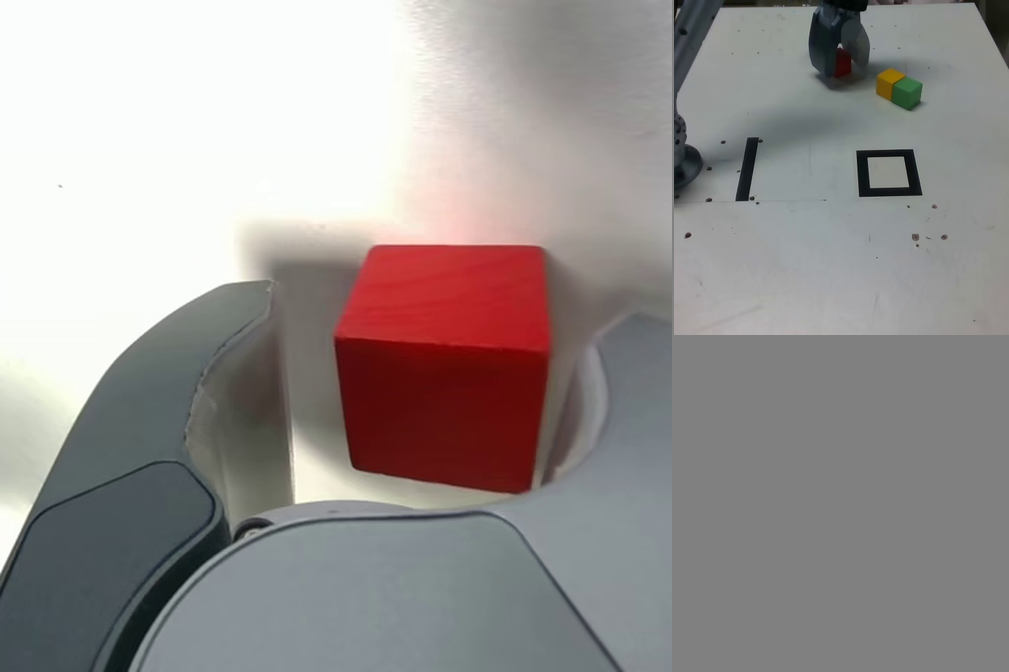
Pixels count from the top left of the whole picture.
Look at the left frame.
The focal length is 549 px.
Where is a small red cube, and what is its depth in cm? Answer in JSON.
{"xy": [446, 364], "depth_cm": 10.3}
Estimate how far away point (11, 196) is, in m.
0.171
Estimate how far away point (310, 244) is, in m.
0.144
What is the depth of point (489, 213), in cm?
12.3
